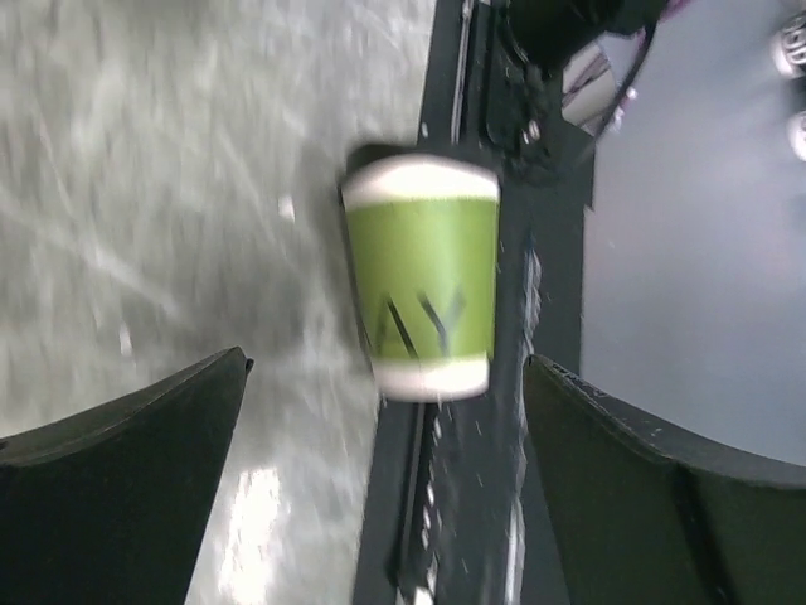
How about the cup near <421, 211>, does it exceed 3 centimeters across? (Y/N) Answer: Y
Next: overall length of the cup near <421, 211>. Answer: around 11.8 centimeters
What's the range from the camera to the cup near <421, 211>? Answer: It's about 22.7 centimeters away.
